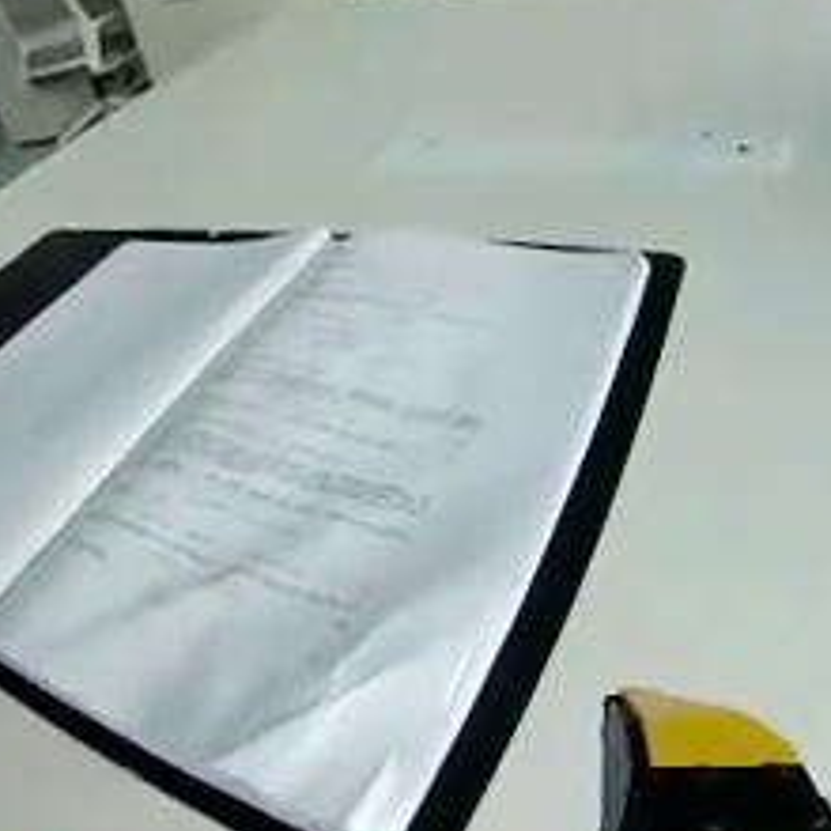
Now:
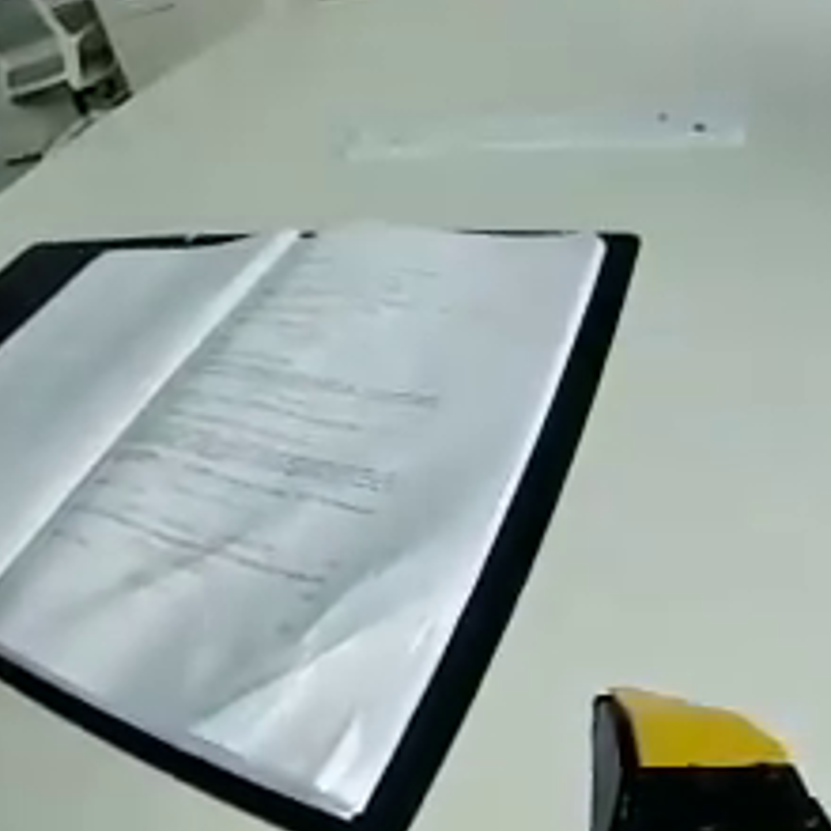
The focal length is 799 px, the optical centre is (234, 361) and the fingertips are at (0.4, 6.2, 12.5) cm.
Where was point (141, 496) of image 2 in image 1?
[162, 507]
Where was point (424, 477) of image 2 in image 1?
[463, 503]
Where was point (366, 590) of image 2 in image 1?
[400, 621]
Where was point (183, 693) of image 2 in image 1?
[205, 722]
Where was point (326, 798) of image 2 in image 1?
out of view
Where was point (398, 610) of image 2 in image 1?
[433, 645]
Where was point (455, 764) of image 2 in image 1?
[487, 810]
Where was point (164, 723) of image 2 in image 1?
[184, 753]
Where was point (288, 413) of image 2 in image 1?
[320, 426]
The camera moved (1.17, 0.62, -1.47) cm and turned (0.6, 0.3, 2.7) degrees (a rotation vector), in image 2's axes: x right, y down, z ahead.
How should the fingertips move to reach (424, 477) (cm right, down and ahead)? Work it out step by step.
Same point in image 1: (463, 503)
Lens distortion: too large to triangulate
Estimated depth ≈ 28.5 cm
Right of the camera ≈ 7.0 cm
Down from the camera ≈ 4.3 cm
Offset = (right, down, depth) − fingertips = (7.0, 4.3, 28.5) − (0.4, 6.2, 12.5) = (6.6, -1.9, 16.0) cm
Would the fingertips close on that exact spot? no
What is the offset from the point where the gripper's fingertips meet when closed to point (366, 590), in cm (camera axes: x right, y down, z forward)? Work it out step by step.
Same point in image 1: (400, 621)
Lens distortion: too large to triangulate
Estimated depth ≈ 24.9 cm
Right of the camera ≈ 4.3 cm
Down from the camera ≈ 7.4 cm
Offset = (right, down, depth) − fingertips = (4.3, 7.4, 24.9) − (0.4, 6.2, 12.5) = (3.9, 1.2, 12.4) cm
Would the fingertips close on that exact spot? no
